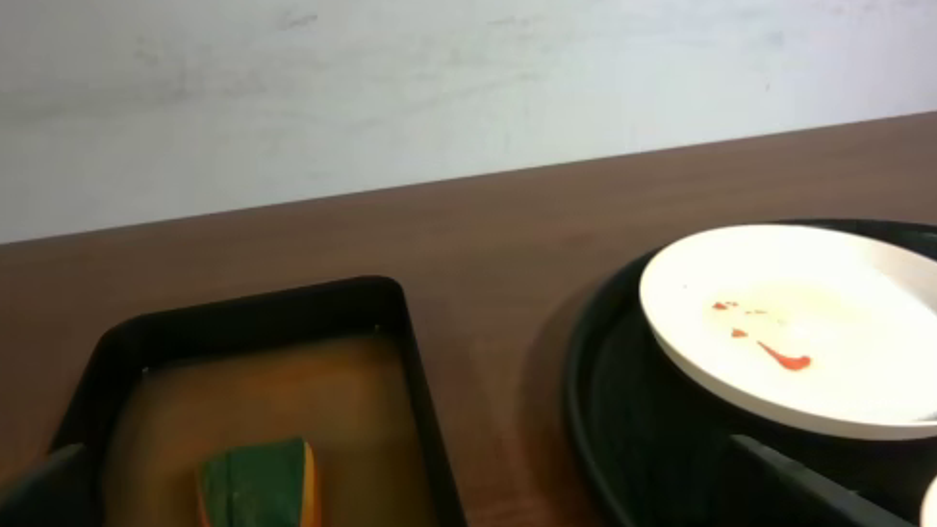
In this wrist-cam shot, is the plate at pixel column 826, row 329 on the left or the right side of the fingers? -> right
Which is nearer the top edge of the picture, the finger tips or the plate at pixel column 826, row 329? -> the plate at pixel column 826, row 329
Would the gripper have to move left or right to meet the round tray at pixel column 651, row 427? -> right
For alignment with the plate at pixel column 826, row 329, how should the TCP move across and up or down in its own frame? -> 24.3 centimeters right, 12.7 centimeters down
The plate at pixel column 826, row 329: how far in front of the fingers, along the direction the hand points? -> about 23.7 centimeters
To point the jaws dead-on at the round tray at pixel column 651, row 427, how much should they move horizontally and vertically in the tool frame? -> 12.2 centimeters right, 14.7 centimeters down
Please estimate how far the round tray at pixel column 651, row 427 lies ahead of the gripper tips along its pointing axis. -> about 17.6 centimeters
